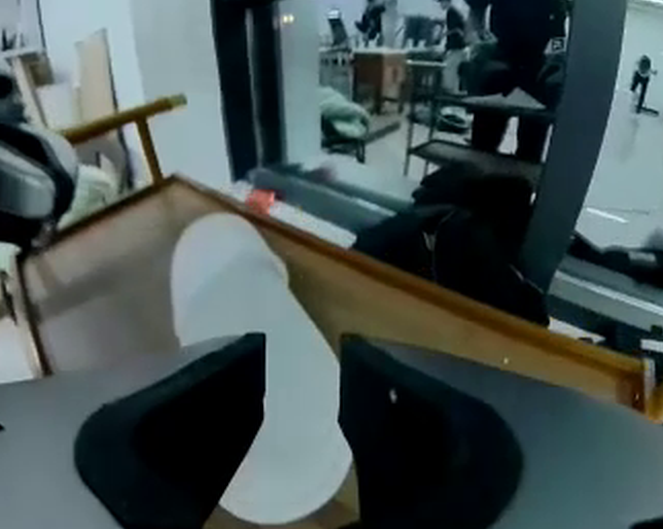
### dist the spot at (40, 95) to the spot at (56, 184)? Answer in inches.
Roughly 75.2 inches.

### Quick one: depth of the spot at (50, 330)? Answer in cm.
Close to 24.3 centimetres.

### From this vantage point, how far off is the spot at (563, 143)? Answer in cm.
40.2 centimetres.

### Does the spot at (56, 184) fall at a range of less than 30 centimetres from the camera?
yes

